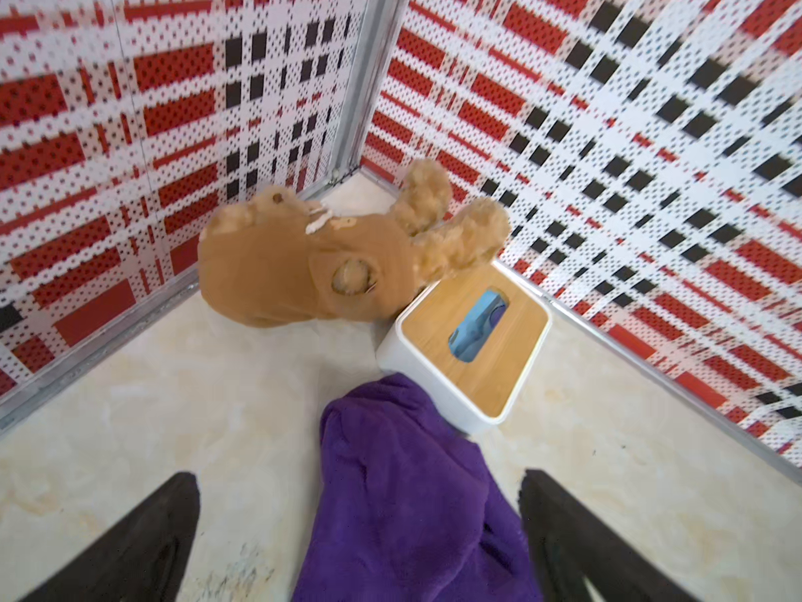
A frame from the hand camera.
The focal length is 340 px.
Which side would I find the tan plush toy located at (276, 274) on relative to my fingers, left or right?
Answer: left
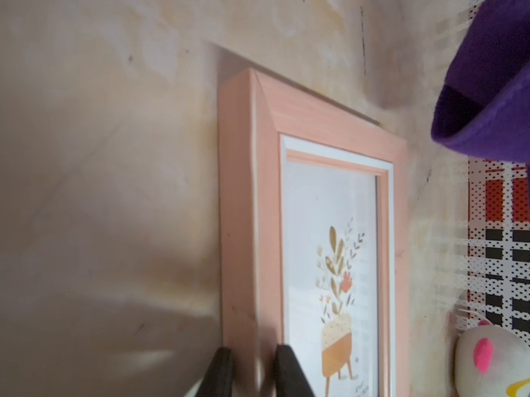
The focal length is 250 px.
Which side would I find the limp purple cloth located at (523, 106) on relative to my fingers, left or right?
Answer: right
